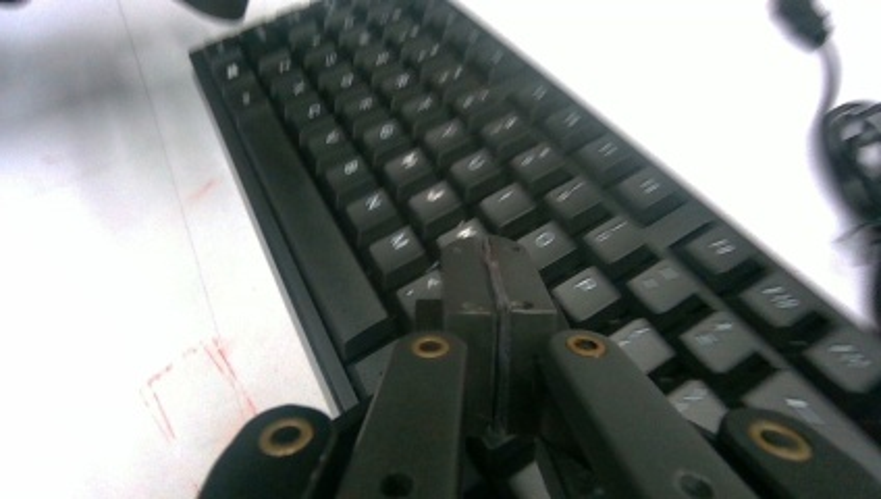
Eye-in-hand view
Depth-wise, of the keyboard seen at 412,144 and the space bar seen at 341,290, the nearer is the space bar.
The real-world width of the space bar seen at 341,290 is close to 1.7 cm.
